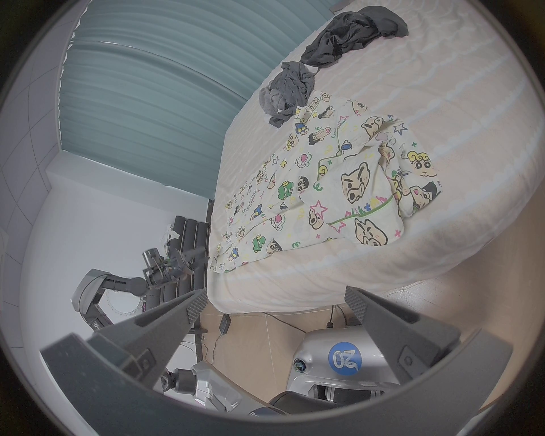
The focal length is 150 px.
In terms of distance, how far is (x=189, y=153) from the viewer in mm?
1691

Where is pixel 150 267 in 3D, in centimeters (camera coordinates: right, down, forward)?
(-37.2, 14.9, 35.5)

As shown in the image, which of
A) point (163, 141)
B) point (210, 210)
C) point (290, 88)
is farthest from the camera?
point (210, 210)

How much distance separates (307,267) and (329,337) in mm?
290

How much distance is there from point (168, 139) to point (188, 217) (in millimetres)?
1167

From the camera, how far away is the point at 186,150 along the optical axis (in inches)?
64.46

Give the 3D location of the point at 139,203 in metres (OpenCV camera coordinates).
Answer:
(-1.868, -0.206, 1.620)

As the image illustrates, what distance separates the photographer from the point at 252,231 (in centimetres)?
38.9

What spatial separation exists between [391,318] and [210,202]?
8.990 feet

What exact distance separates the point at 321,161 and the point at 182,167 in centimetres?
218.9

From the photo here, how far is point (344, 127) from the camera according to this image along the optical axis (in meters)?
0.225

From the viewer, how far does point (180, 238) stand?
72.26 inches

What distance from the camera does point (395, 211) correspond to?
0.120 metres

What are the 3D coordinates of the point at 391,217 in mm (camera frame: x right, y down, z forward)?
(119, 0, 123)

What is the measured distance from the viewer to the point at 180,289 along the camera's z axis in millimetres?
1533

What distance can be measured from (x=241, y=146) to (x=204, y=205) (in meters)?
1.941

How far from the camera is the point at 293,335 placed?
664mm

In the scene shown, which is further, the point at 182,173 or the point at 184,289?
the point at 182,173

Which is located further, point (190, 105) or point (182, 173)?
point (182, 173)

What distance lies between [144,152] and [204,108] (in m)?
1.016

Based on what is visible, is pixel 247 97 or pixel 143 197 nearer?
pixel 247 97

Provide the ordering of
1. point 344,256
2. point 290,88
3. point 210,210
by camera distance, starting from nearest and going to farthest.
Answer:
point 344,256 → point 290,88 → point 210,210

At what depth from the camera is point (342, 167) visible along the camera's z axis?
0.572 ft
